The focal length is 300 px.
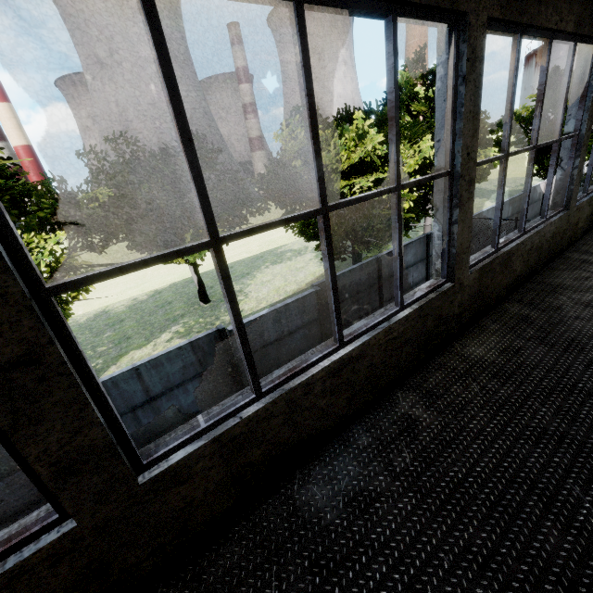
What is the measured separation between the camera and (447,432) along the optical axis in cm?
289

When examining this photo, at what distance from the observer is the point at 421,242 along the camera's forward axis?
11.3 meters

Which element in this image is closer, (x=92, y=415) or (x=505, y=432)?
(x=92, y=415)

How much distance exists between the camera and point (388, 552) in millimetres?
2111

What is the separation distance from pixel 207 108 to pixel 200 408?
73875 mm

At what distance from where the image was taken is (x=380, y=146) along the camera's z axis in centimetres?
977

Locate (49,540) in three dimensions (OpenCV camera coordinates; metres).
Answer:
(-1.40, 1.38, 1.68)

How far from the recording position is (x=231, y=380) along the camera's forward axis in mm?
7801

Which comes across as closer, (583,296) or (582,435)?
(582,435)

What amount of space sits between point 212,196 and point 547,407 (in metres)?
16.7

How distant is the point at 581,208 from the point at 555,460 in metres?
6.11

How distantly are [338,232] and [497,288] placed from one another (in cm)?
829

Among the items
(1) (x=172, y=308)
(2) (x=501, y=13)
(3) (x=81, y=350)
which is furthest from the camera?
(1) (x=172, y=308)

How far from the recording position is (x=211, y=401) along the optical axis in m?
7.61

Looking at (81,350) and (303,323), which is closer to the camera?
(81,350)

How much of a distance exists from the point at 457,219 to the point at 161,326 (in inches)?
654

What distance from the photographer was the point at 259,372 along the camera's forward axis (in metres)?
8.12

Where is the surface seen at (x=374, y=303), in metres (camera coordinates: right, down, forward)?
(2.79, 0.25, 10.57)

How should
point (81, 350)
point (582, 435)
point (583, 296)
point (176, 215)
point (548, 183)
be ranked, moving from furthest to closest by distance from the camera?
point (176, 215), point (548, 183), point (583, 296), point (582, 435), point (81, 350)

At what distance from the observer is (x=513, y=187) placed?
35969mm

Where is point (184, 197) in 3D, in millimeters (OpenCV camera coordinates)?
(-5878, -5195, 15609)

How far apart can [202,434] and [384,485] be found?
1603mm

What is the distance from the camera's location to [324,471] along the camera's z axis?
8.99ft
